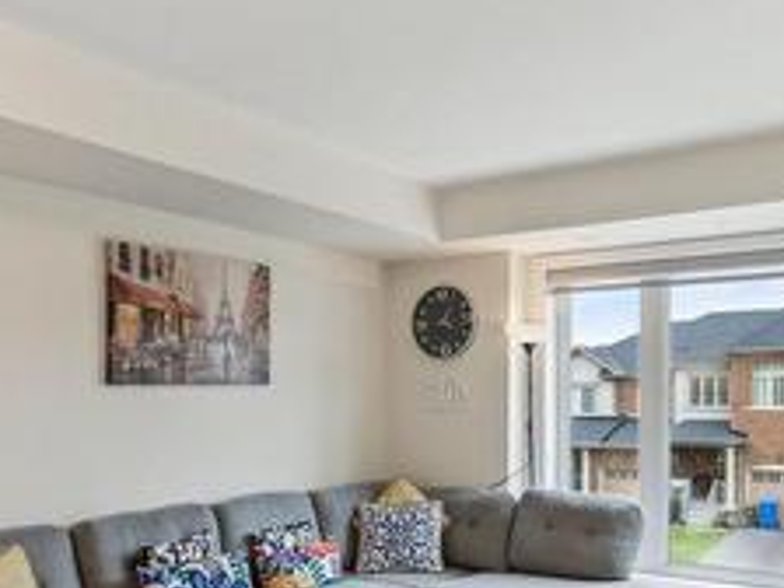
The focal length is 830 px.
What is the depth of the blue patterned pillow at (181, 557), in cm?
343.1
